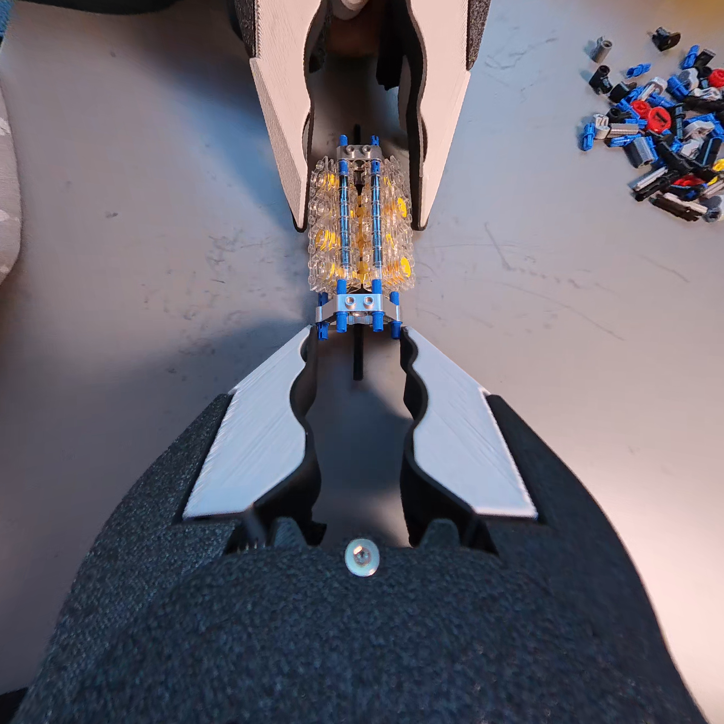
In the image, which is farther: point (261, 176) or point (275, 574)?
point (261, 176)

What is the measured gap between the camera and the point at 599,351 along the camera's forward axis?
0.511 ft

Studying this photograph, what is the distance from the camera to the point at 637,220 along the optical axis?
0.174 meters

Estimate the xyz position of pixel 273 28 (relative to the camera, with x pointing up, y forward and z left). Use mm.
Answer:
(127, 115, 34)

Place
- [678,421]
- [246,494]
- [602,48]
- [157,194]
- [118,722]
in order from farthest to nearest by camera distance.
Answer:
[602,48]
[157,194]
[678,421]
[246,494]
[118,722]

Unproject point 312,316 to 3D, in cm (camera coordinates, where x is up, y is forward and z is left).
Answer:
(2.3, 15.8, 2.6)

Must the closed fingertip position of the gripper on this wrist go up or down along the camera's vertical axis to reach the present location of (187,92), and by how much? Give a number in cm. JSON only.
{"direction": "up", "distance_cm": 15.4}

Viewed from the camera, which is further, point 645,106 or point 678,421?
point 645,106

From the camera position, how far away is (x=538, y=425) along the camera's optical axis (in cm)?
14.7

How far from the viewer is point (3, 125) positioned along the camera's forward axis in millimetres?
178

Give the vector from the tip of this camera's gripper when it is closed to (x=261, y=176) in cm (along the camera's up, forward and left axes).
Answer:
(9.4, 2.4, 5.9)

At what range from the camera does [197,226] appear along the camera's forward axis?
0.169 metres

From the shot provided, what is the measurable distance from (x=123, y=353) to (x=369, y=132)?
7.36 inches

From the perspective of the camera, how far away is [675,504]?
0.457 feet

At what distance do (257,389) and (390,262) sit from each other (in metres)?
0.085

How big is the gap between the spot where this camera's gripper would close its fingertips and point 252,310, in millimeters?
59

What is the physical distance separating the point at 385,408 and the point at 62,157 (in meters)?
0.236

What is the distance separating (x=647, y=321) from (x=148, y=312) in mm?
261

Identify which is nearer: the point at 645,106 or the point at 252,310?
the point at 252,310

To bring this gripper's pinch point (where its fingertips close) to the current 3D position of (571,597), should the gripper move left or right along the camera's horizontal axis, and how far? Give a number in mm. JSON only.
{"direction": "right", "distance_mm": 35}

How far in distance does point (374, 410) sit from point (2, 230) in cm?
22.3

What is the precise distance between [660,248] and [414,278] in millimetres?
145

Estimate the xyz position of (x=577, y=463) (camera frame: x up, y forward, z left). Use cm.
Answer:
(-4.8, 14.3, -10.2)

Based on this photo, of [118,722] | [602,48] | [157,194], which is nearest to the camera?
[118,722]

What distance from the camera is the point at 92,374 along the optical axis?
0.149 m

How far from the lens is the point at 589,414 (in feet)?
0.487

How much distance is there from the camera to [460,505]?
2.52 inches
